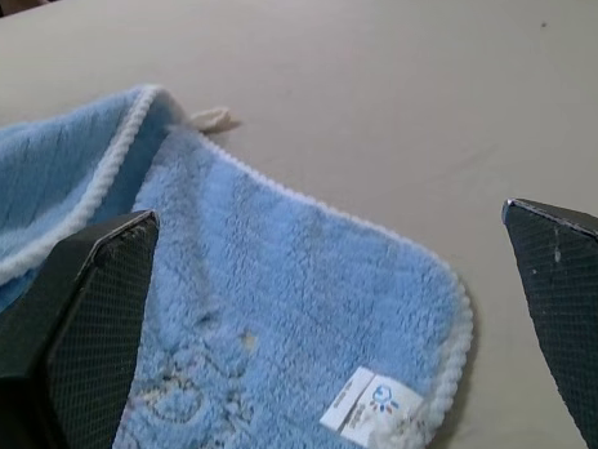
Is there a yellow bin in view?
no
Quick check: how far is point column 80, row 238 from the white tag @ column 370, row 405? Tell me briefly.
Just about 110 mm.
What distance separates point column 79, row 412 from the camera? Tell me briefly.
Estimated at 66 mm.
